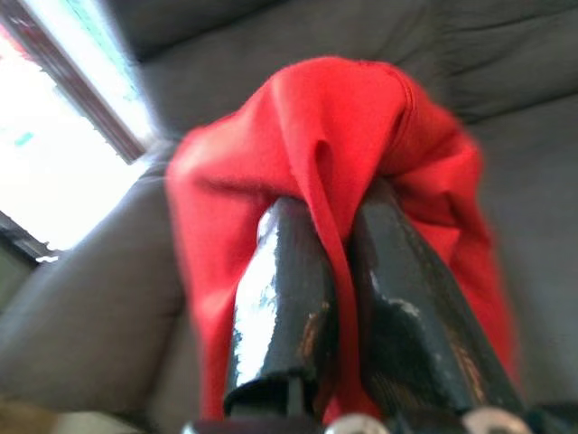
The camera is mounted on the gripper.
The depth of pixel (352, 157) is 7.0 cm.
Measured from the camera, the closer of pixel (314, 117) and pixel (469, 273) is pixel (314, 117).
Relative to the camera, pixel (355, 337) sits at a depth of 6.2 cm.
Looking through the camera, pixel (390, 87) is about 7.8 cm away.
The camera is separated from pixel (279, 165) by 7.4 cm.
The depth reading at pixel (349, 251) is 6.5 cm.
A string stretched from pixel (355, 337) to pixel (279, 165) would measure 3.5 cm.
